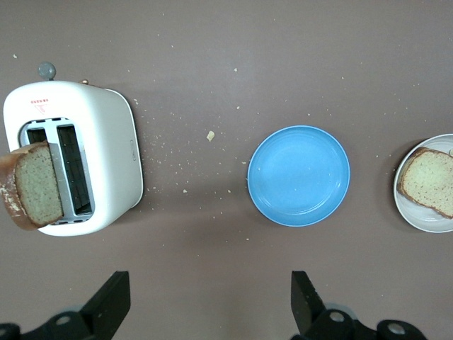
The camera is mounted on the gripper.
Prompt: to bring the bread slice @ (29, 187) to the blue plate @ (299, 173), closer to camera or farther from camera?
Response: farther

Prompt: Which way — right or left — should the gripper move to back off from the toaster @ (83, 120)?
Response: right

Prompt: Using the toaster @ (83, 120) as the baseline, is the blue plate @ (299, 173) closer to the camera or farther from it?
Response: farther

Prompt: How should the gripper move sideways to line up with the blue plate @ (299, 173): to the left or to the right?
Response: right

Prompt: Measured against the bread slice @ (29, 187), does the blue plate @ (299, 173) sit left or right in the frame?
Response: right

